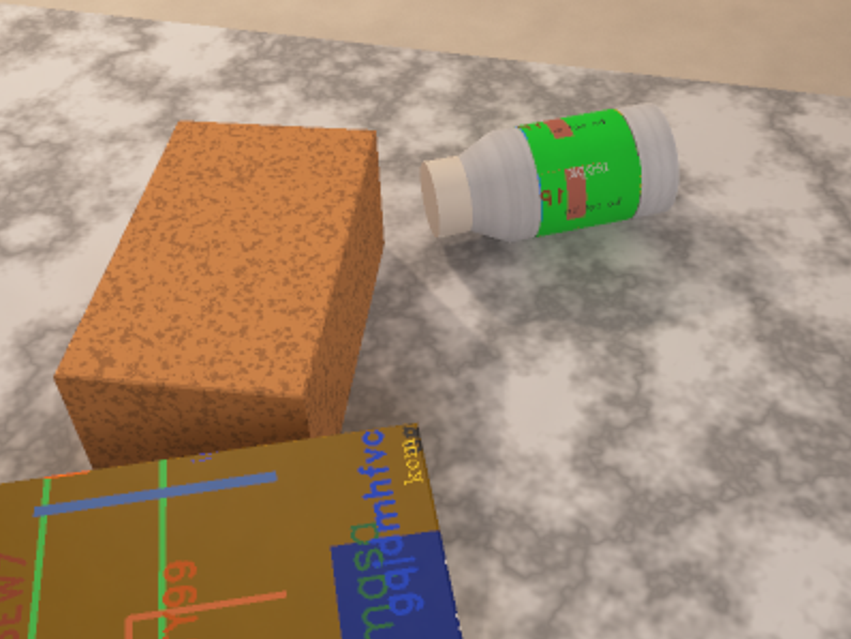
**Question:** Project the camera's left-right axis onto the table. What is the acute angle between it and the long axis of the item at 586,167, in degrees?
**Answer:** 14

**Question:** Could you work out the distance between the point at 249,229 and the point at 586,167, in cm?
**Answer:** 13.2

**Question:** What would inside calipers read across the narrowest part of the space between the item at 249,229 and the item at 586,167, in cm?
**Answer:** 1.8

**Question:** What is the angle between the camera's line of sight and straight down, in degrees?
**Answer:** 44

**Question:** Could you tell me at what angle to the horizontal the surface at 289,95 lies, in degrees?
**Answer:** 0

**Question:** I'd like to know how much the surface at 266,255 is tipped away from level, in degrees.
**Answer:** 0

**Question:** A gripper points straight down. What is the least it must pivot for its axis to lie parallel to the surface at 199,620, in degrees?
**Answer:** 90

